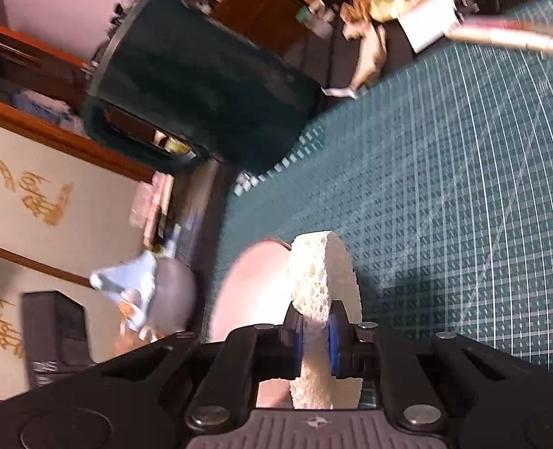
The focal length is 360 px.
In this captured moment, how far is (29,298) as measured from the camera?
19.9 centimetres

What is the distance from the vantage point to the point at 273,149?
387 mm

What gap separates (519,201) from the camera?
164 mm

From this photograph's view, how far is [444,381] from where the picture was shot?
0.229 feet

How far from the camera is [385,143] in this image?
27.1 cm

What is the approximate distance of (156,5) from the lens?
0.938 ft

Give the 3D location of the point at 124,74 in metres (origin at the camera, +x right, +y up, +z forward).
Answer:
(-0.150, 0.143, 0.304)

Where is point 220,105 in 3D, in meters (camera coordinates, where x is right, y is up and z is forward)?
(-0.059, 0.120, 0.349)

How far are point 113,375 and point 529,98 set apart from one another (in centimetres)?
24.4

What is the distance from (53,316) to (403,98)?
311 millimetres

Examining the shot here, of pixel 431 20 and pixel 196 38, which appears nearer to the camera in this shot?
pixel 431 20

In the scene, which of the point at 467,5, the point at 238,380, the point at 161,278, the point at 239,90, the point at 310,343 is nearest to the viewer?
the point at 238,380

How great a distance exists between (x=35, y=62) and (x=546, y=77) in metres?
2.877

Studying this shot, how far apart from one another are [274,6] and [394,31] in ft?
5.351

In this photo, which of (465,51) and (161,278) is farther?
(161,278)

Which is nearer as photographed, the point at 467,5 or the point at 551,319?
the point at 551,319

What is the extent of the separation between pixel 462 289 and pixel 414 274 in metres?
0.036

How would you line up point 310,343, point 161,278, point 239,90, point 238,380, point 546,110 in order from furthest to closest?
point 161,278 > point 239,90 > point 546,110 > point 310,343 > point 238,380

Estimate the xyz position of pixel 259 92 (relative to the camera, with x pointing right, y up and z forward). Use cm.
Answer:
(-1.9, 13.6, 35.4)

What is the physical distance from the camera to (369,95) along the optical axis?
1.017 ft

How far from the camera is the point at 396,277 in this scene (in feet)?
0.730

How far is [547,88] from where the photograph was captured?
0.525ft

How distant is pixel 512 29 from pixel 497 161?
0.338ft
